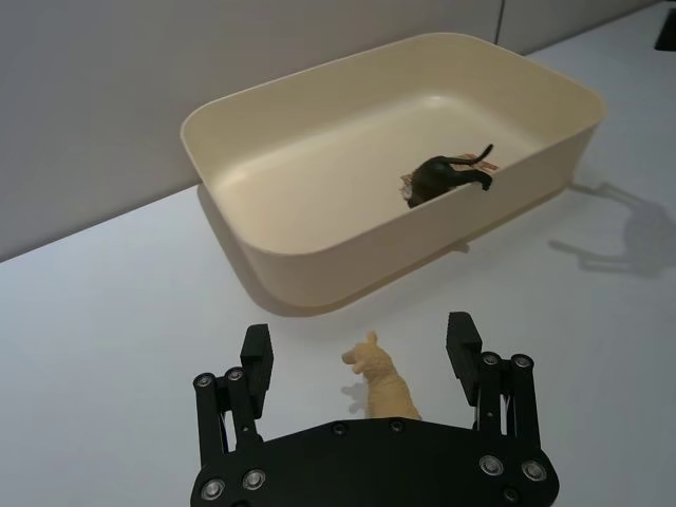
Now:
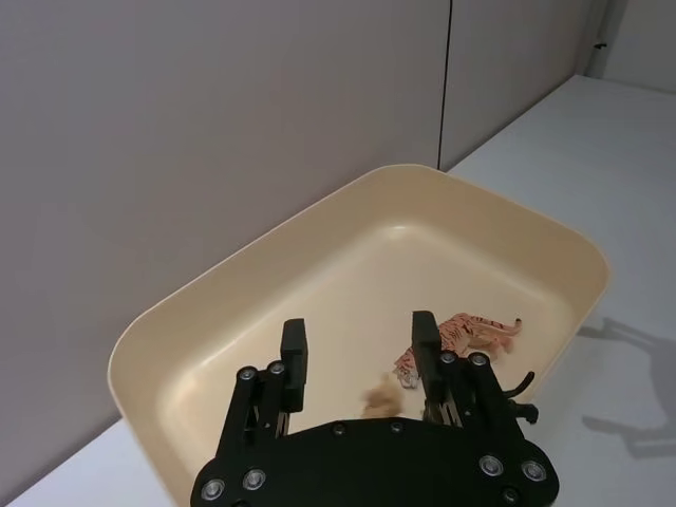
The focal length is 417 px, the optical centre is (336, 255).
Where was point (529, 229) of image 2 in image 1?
[547, 94]
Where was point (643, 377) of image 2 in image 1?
[618, 224]
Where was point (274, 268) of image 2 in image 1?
[318, 103]
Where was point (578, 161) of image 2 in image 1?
[636, 68]
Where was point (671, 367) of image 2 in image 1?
[648, 221]
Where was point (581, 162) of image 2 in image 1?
[639, 69]
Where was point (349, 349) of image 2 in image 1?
[367, 172]
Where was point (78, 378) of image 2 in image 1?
[161, 147]
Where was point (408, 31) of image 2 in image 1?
out of view
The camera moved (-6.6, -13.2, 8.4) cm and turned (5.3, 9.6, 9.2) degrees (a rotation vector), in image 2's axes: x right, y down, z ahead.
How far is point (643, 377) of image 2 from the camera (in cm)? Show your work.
In image 1: (618, 224)
Lens distortion: small
With the camera's turn undone = (618, 224) rotated by (-5.3, -9.6, -9.2) degrees = (520, 228)
Shift in y = 228 - 377 = -149 px
Pixels from centre = 228 - 255 = -27 px
Depth = (focal length * move down - pixels from centre * move ahead) / shift = (417 * (-13.2) - (-27) * 8.4) / (-149) = (-5504.4 - (-226.8)) / (-149) = -5277.6 / (-149) = 35.4 cm
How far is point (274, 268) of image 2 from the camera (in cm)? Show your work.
In image 1: (318, 103)
Lens distortion: small
With the camera's turn undone = (318, 103) rotated by (-5.3, -9.6, -9.2) degrees = (227, 152)
Shift in y = 152 - 268 = -116 px
Pixels from centre = 152 - 255 = -103 px
Depth = (focal length * move down - pixels from centre * move ahead) / shift = (417 * (-13.2) - (-103) * 8.4) / (-116) = (-5504.4 - (-865.2)) / (-116) = -4639.2 / (-116) = 40.0 cm
